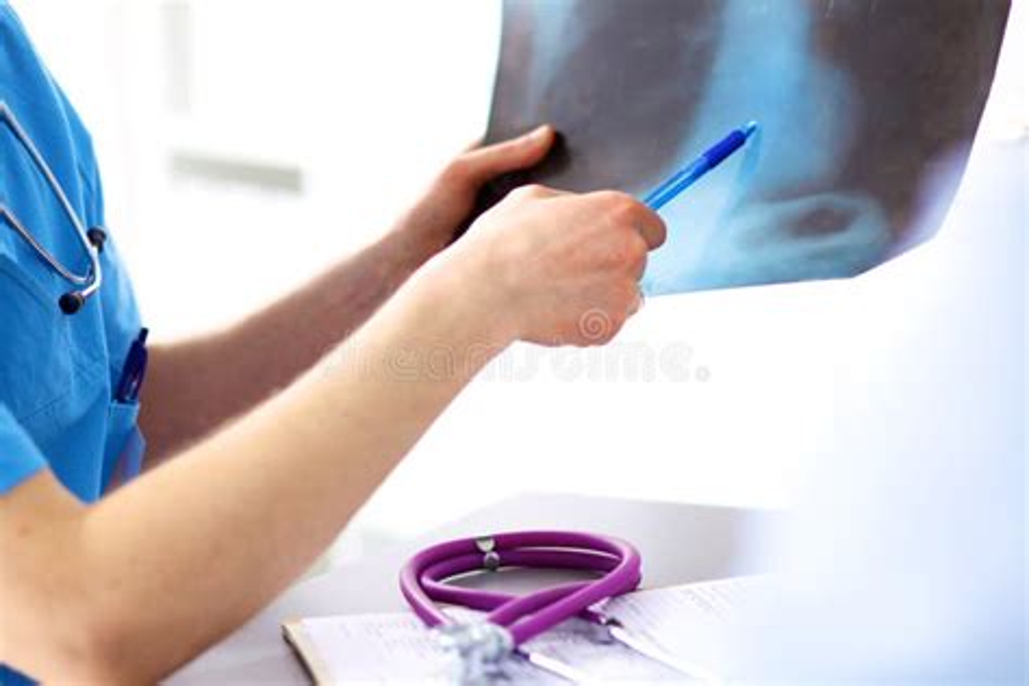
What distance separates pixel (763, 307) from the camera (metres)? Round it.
Estimated at 1.15 m.

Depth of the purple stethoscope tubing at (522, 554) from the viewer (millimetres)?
Looks like 915 mm.

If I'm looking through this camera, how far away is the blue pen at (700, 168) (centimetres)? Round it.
90 cm or so.

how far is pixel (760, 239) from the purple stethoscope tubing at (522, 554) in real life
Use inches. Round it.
Somewhere around 8 in.

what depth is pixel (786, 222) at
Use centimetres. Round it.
I'd estimate 89 cm.

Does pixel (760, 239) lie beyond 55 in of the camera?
No

